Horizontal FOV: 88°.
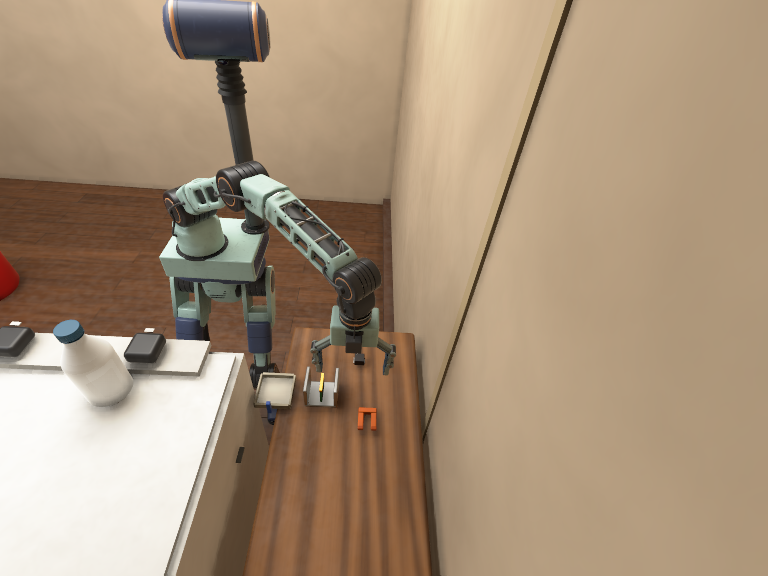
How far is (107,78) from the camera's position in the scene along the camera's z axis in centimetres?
266.2

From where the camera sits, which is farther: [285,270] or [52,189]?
[52,189]

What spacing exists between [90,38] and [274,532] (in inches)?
122.74

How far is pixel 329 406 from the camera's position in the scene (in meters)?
1.09

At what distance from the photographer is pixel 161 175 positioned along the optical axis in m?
3.16

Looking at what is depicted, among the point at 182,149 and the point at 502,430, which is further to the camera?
the point at 182,149

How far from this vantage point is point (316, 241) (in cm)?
71.9

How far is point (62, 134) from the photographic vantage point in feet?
9.60

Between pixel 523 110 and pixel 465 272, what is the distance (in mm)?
342

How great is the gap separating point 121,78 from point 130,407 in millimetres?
2746

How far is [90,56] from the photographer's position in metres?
2.57

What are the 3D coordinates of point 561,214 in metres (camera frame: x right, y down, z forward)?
(0.190, -0.079, 0.424)

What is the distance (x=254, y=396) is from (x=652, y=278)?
1.05 meters

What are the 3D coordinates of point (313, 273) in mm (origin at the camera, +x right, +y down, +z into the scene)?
(-474, -97, 2662)

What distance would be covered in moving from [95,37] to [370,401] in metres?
2.94

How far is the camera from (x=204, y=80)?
105.22 inches

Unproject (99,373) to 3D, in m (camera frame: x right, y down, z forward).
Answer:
(-0.565, 0.170, 0.786)

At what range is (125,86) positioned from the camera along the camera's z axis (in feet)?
8.85

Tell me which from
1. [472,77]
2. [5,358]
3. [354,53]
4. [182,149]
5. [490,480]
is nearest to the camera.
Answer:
[490,480]

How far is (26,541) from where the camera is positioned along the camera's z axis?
2.191 ft

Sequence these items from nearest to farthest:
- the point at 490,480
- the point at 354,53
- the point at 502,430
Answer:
the point at 502,430
the point at 490,480
the point at 354,53

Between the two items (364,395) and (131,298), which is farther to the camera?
(131,298)

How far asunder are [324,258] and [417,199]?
978mm
